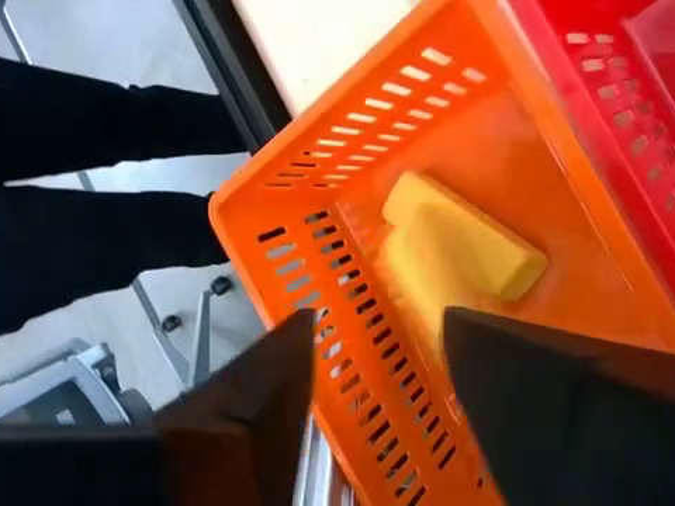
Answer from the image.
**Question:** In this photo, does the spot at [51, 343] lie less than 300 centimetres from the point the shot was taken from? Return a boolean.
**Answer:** True

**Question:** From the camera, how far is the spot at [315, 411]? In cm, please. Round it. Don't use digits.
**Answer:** Sixteen centimetres.

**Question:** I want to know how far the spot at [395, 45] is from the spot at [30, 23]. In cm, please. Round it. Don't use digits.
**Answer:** Two hundred twenty-seven centimetres.

